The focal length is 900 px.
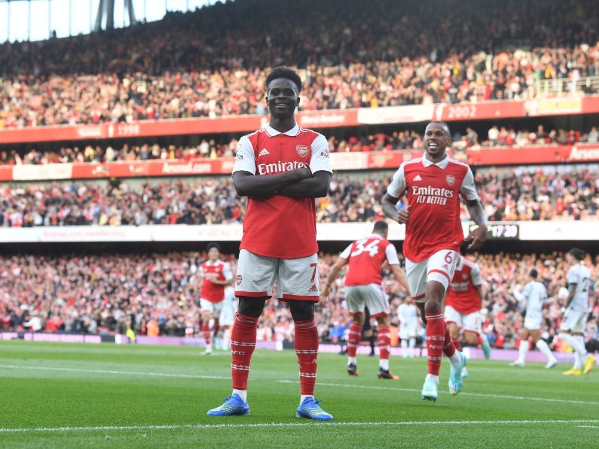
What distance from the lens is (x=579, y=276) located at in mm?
17475

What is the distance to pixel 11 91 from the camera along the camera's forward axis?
5328 centimetres

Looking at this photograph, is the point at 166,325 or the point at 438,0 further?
the point at 438,0

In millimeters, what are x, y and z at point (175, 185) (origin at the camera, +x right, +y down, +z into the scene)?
(-6446, -2040, 46948)

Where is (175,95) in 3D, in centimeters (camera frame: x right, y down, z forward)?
(-672, -700, 4895)

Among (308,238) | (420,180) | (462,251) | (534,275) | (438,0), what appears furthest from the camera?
(438,0)

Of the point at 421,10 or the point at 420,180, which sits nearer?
the point at 420,180

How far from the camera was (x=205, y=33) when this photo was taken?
52.1 metres

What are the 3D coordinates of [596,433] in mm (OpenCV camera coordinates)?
(2102, 1482, 6372)

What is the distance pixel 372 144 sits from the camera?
44.1 m

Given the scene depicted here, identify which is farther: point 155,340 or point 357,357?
point 155,340

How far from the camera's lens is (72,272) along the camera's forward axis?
4580 cm

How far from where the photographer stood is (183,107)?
48.0 meters

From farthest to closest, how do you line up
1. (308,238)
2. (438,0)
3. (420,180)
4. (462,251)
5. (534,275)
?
(438,0) > (462,251) > (534,275) > (420,180) > (308,238)

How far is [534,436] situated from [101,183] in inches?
1818

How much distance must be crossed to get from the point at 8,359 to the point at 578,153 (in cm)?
2759

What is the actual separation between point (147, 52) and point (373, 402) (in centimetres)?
4618

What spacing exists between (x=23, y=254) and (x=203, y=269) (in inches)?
1193

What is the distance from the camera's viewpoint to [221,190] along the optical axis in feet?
148

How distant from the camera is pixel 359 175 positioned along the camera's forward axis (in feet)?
145

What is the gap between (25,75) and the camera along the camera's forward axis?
53965 millimetres

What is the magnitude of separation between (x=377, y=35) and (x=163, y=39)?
1392cm

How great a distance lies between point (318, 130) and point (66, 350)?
23.8 m
